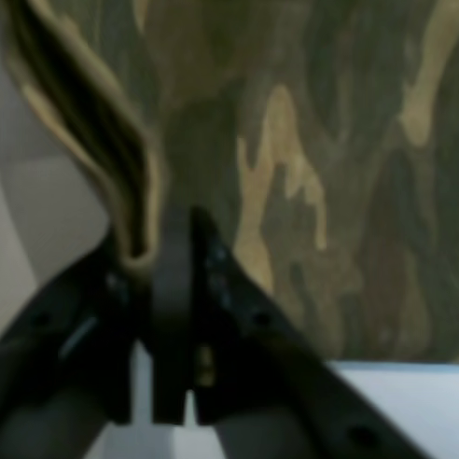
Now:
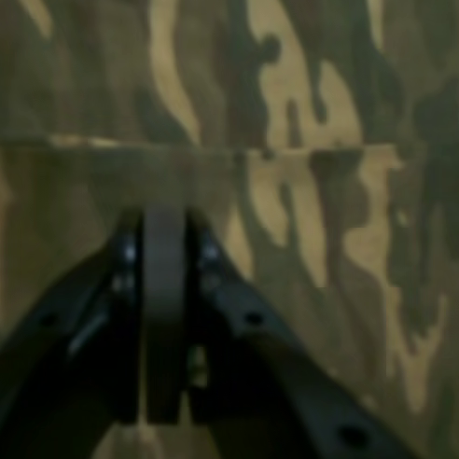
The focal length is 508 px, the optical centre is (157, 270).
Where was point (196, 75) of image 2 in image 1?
out of view
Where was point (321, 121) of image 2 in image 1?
out of view
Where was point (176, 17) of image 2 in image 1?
out of view
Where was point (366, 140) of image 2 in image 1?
out of view
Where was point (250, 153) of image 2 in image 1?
out of view
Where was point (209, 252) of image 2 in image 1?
on the gripper
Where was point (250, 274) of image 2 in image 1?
out of view
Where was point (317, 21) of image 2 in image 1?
out of view
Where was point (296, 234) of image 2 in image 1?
out of view
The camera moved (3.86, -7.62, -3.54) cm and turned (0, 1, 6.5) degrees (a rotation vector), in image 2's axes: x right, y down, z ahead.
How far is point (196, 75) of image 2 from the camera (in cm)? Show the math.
In image 1: out of view, so can't triangulate
Depth by eye ≈ 16.3 cm
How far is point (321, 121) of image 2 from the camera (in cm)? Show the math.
In image 1: out of view, so can't triangulate
Depth by eye ≈ 16.8 cm
